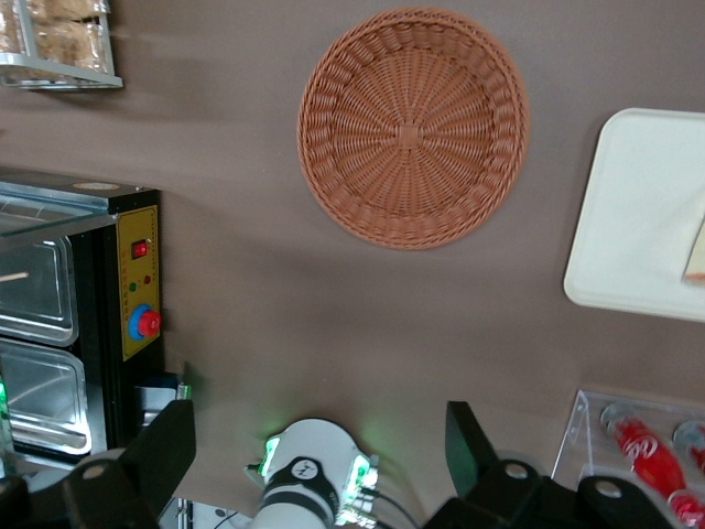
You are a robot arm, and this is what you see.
Q1. which of point (x=193, y=472) and point (x=148, y=25) does the camera see from farther away
A1. point (x=193, y=472)

Q2. So is point (x=454, y=118) further from the camera than 26 centimetres, would you say? (Y/N)
A2. Y

Q3. Please report the distance between the lens and point (x=270, y=241). A rough figure will do. Write numbers in words.
A3. sixty-seven centimetres

Q4. Report the depth value at point (x=210, y=433). A rough figure will do. Write numbers in words.
A4. eighty centimetres

